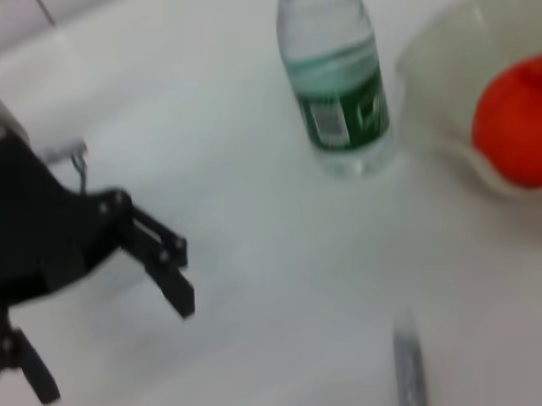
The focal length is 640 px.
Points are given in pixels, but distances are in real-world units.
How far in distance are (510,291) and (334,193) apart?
0.141 m

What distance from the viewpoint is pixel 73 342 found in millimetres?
431

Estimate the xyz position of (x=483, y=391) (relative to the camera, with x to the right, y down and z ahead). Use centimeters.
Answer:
(10.9, 9.7, 33.3)

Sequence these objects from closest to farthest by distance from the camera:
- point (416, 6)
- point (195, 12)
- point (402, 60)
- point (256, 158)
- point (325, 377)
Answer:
point (325, 377)
point (402, 60)
point (256, 158)
point (416, 6)
point (195, 12)

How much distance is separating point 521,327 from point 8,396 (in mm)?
318

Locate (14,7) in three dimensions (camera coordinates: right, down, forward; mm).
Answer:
(-299, -228, 745)

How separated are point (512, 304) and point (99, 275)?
28.2 cm

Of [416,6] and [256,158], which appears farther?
[416,6]

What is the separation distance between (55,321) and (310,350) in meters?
0.190

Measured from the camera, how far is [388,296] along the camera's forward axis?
1.269 feet

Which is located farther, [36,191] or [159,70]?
[159,70]

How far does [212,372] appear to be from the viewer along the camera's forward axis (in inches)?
15.15

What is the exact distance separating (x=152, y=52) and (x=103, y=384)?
1.263ft

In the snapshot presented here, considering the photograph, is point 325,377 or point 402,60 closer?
point 325,377

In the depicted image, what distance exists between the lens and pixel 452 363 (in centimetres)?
34.7

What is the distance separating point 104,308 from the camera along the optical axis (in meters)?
0.444

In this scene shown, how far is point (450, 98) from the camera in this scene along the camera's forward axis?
0.454m

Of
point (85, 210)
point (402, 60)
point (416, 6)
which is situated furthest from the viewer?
point (416, 6)

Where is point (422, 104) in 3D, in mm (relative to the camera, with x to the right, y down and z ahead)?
(105, -68, 445)

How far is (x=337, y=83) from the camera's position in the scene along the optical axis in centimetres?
39.5

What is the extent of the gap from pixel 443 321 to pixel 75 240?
0.207 m

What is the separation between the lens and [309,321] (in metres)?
0.390

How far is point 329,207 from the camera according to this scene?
0.450m
